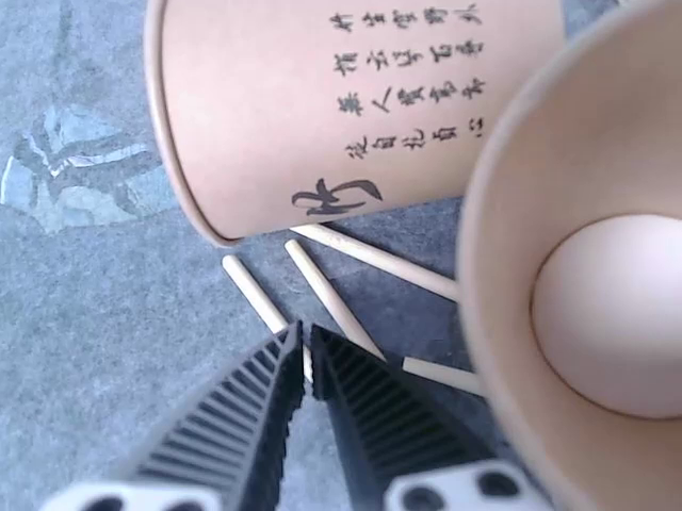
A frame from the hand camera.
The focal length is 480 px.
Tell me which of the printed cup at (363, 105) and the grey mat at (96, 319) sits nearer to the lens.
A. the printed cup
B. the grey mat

A.

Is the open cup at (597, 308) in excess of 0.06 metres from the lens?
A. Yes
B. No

A.

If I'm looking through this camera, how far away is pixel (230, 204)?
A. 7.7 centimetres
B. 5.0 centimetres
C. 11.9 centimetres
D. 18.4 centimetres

C.

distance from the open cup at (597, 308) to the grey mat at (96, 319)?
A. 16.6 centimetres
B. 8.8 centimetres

A.

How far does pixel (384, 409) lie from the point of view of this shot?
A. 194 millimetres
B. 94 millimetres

B.

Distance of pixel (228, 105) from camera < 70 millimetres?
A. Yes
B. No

B.

